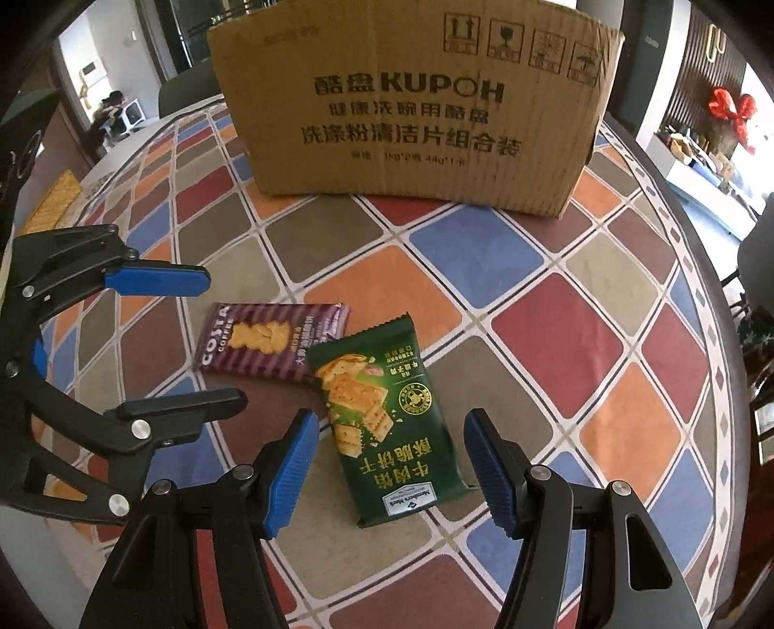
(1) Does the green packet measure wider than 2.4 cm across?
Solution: Yes
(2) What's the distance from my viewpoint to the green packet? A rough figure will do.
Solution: 11 cm
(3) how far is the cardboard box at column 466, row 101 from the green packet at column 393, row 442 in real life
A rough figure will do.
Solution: 17 cm
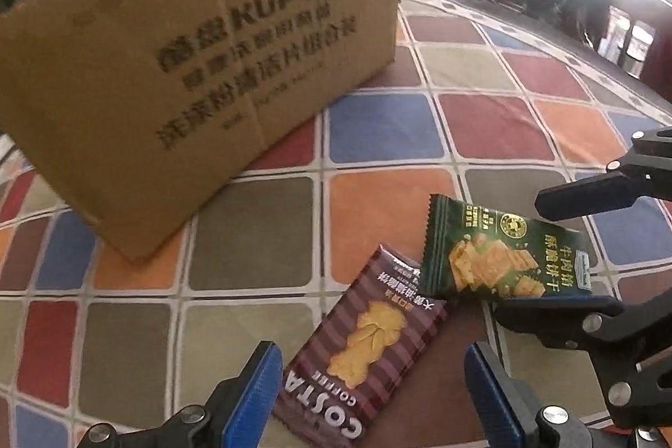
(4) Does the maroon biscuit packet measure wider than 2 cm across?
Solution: Yes
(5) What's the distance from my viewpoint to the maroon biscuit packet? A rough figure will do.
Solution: 14 cm
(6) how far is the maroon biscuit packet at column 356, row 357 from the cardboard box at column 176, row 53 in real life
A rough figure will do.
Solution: 15 cm
